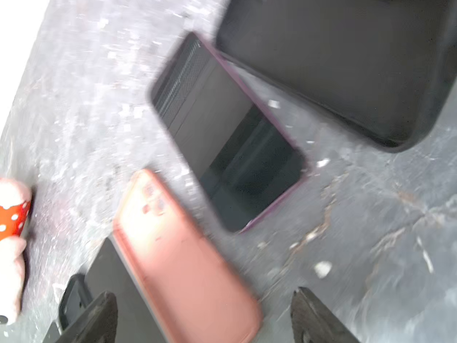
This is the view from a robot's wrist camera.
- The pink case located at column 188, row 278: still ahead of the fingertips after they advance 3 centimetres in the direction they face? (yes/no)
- Yes
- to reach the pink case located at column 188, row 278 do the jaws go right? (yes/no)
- No
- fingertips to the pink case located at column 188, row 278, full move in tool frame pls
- Left by 1.2 centimetres, down by 6.8 centimetres, forward by 7.1 centimetres
